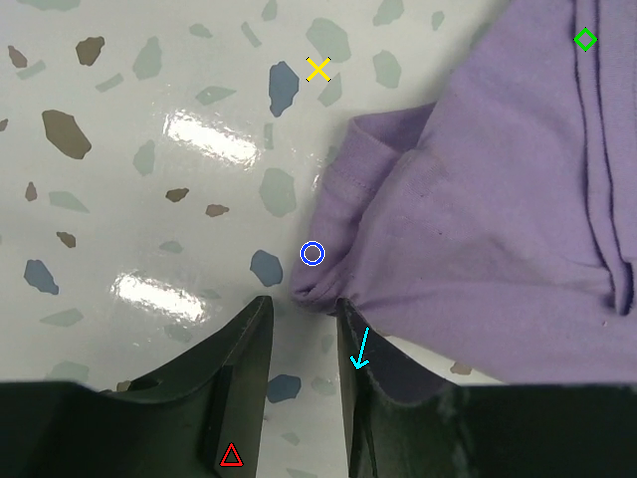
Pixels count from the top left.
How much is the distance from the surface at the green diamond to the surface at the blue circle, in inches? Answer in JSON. {"result_in": 5.7}
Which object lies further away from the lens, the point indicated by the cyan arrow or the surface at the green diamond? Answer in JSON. {"result": "surface at the green diamond"}
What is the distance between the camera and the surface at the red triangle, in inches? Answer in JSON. {"result_in": 3.1}
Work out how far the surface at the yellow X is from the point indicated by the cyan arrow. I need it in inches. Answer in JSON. {"result_in": 4.8}
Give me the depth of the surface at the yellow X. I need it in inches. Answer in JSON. {"result_in": 6.2}
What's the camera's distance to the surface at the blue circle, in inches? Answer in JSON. {"result_in": 6.3}
